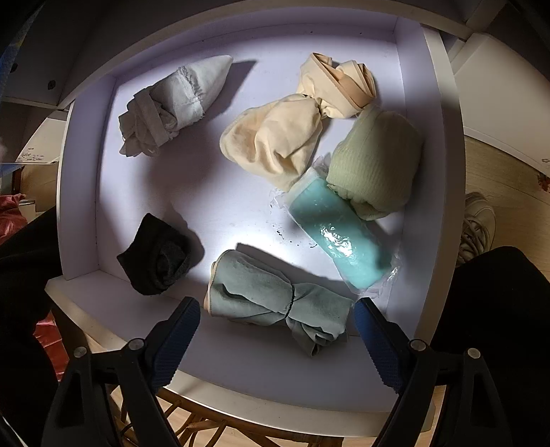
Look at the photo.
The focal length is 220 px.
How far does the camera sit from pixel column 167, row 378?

It's about 0.067 m away.

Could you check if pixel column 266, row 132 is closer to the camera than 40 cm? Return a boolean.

True

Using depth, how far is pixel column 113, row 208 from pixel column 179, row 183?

About 0.157 m, straight-line.

